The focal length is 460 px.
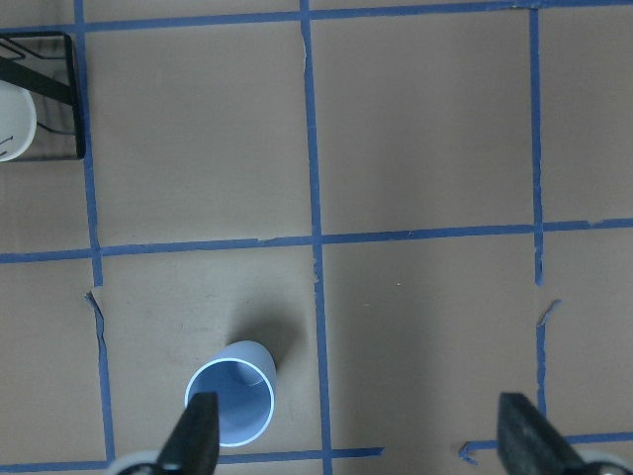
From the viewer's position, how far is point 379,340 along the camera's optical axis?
1.646 feet

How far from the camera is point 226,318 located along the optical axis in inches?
19.71

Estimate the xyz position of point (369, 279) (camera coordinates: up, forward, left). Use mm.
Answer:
(-47, 498, -53)

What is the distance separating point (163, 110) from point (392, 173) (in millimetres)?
254

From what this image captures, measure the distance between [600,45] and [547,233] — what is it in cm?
20.8

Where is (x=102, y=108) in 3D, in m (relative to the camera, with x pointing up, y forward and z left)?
(0.137, 0.488, 0.233)

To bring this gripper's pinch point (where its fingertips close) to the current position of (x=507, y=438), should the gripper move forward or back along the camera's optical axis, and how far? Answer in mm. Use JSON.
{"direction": "back", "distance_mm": 23}

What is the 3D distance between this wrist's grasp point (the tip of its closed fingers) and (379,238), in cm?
34.4

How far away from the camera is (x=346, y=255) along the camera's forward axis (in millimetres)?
497

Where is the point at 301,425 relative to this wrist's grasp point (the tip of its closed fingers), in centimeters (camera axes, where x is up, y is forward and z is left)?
(-15.0, 34.7, 3.4)

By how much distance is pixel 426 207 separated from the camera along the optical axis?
494 millimetres

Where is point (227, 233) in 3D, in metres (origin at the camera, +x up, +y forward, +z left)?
(0.004, 0.496, 0.101)

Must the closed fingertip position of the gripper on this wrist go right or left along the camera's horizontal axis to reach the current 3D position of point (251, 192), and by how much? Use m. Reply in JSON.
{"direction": "left", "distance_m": 0.086}

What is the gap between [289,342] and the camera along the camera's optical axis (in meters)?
0.502

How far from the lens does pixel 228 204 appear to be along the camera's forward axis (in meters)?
0.494

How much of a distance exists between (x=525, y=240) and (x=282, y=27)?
347 millimetres

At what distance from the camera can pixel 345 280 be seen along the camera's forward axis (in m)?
0.498

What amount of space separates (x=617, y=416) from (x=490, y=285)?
20.7cm

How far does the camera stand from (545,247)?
19.54 inches

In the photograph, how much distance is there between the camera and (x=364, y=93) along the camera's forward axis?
1.601ft

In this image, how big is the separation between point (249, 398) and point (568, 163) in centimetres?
42.3

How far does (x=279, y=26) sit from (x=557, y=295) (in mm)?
417
